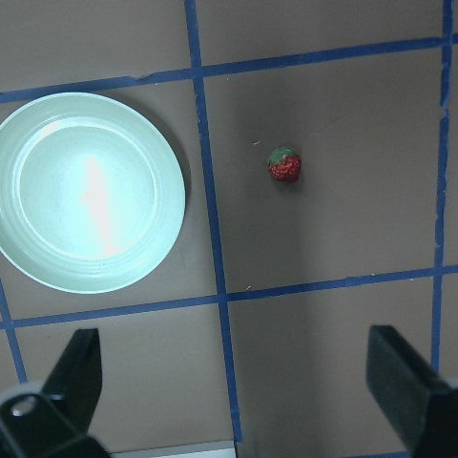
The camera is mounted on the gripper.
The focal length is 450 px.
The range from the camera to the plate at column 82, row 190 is 17.6 inches.
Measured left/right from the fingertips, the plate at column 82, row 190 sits 5.4 inches left.
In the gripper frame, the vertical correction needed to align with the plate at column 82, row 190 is 0.6 inches up.
